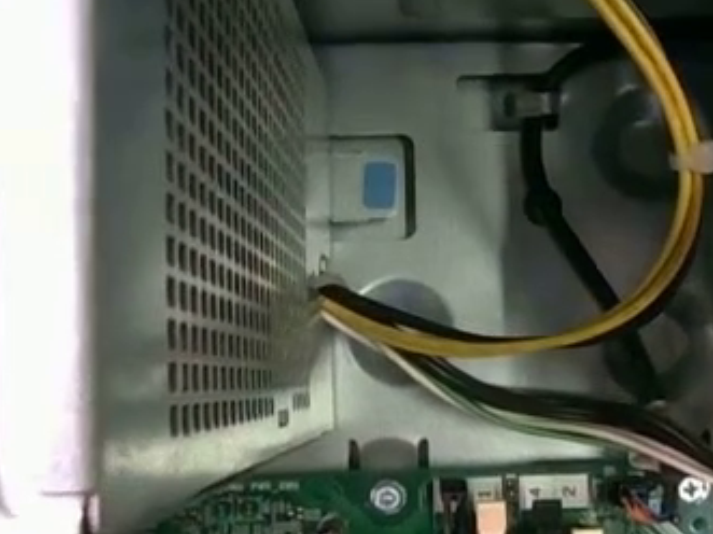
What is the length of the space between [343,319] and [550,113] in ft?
0.25

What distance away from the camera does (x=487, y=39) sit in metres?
0.22

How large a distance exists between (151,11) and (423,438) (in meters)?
0.15

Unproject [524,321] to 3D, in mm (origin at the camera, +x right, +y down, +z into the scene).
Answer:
(43, 14, 214)

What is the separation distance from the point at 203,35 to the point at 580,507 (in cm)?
14.3

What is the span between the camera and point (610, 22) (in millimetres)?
138

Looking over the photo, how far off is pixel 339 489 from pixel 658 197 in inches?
4.30

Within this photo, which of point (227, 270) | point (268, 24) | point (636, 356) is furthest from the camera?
point (636, 356)

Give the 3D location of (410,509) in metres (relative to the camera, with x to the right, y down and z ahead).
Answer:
(0.013, 0.058, 0.200)

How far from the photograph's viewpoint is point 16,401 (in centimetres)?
6.6

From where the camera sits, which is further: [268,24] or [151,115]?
[268,24]

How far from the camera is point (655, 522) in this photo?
0.19 metres

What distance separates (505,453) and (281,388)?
0.274 feet

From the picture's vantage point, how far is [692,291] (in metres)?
0.21

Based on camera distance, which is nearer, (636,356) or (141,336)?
(141,336)

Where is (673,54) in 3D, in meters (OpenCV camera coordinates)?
(0.081, -0.054, 0.216)

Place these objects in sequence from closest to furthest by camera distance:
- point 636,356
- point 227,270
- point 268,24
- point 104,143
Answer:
point 104,143
point 227,270
point 268,24
point 636,356

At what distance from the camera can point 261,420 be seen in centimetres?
12.8

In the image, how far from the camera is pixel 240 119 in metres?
0.12

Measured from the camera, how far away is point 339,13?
21.1 centimetres

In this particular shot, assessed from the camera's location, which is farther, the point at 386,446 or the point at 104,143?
the point at 386,446

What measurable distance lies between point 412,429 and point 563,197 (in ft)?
0.23

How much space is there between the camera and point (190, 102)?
0.10 meters
